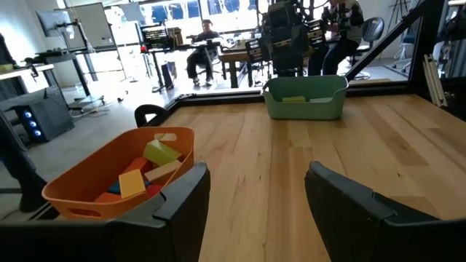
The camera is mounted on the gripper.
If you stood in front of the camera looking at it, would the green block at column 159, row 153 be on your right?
Yes.

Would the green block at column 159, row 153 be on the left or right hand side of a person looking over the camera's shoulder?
Left.

